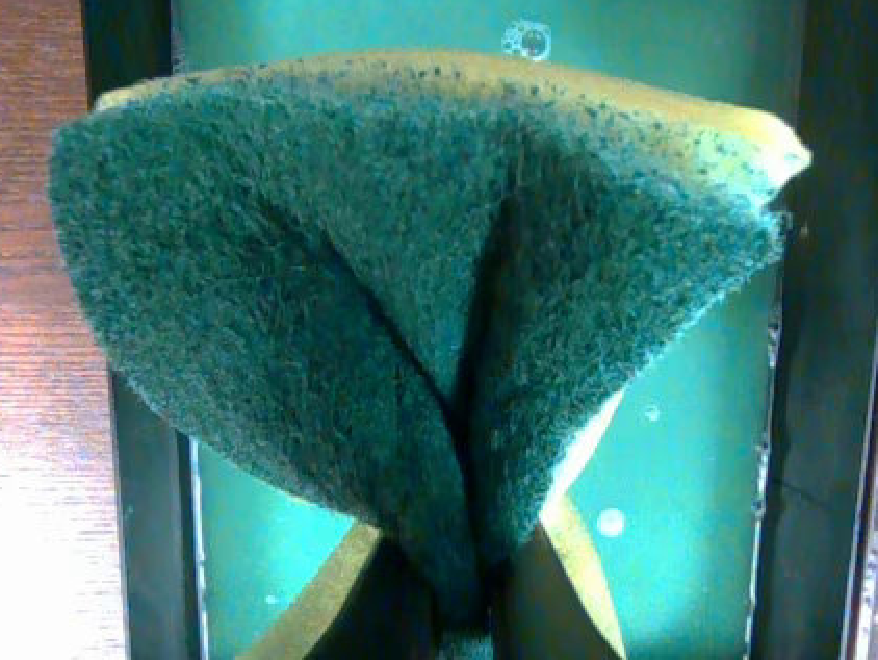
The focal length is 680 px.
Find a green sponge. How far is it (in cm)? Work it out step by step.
Location: (400, 242)
Opposite edges: (214, 446), (524, 62)
Span in pixels = √((524 - 214)² + (446 - 62)²) = 494 px
Real span ≈ 5.2 cm
Distance from the camera = focal length × real span / span in pixels = 680 × 5.2 / 494 = 7.2 cm
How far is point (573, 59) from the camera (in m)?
0.189
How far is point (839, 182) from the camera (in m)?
0.179
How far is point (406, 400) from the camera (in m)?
0.070
